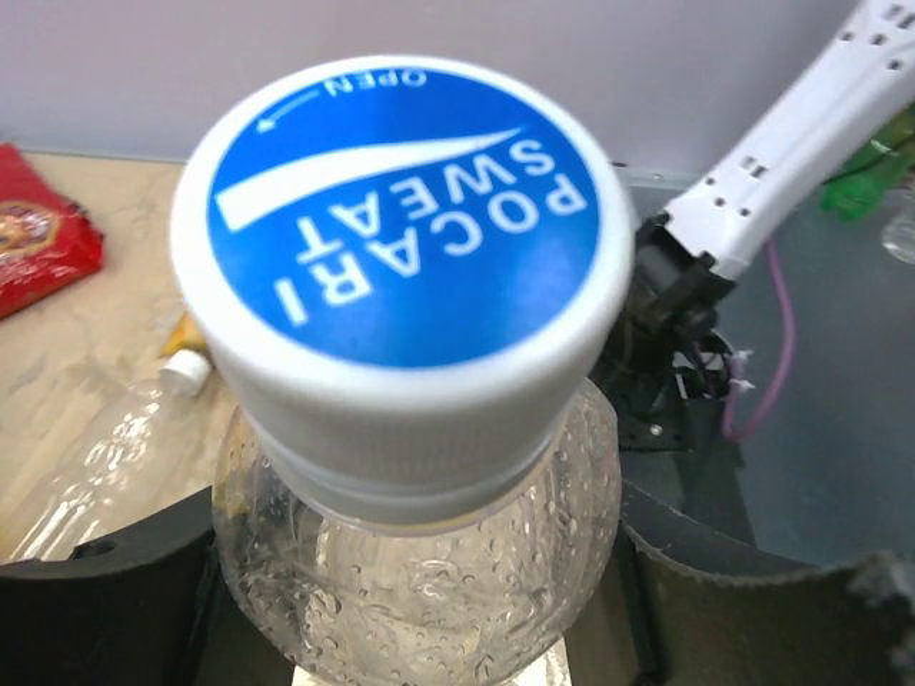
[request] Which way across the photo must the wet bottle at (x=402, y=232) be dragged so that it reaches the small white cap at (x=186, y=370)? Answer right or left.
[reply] left
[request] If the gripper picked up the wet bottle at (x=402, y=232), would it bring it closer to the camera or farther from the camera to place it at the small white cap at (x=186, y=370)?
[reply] farther
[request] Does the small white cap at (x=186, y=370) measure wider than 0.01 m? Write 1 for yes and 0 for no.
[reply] 1
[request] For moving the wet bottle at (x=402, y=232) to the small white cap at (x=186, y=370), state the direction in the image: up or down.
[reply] down
